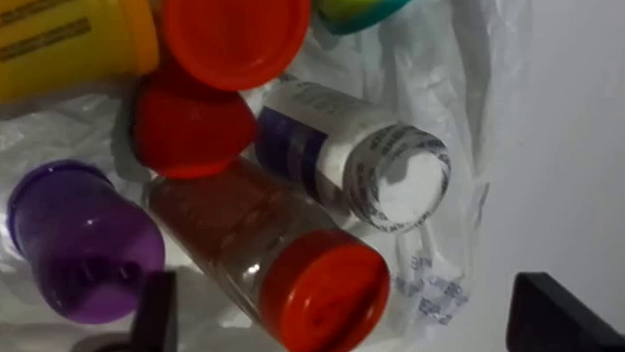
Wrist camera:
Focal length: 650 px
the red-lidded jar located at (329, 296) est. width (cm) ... 4.3
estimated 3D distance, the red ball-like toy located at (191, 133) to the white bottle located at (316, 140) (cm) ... 5.1
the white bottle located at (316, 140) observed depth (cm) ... 25.0
